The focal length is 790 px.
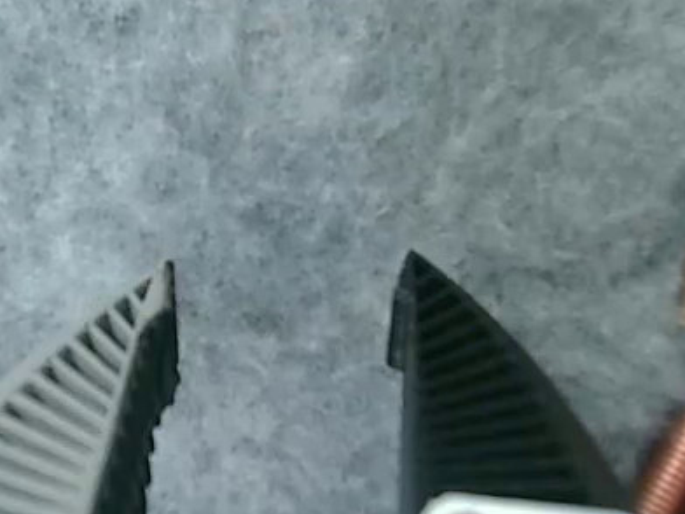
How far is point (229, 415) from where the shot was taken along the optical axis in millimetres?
133

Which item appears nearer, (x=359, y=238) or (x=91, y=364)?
(x=91, y=364)

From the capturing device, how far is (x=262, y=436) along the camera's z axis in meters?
0.134

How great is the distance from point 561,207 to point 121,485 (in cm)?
8.3

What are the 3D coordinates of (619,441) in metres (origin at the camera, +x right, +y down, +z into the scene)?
(0.047, 0.031, 0.143)

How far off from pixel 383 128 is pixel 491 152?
0.73 inches

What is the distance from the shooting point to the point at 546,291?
0.135 m

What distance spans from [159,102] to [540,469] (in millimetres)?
75

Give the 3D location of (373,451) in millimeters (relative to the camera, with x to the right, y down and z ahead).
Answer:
(5, 33, 137)

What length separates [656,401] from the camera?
14.2 centimetres

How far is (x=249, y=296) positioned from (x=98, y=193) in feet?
0.097

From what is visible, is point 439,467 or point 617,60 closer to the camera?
point 439,467

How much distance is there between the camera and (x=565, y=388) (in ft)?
0.458

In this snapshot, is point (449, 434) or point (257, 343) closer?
point (449, 434)

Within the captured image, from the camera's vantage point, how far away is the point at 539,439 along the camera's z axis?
96 mm

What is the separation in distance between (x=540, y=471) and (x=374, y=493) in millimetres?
53

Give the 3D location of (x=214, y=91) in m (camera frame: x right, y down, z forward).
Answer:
(-0.020, -0.026, 0.122)

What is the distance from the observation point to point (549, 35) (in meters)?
0.131

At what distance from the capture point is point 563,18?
131mm

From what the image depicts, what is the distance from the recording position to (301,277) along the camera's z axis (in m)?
0.130
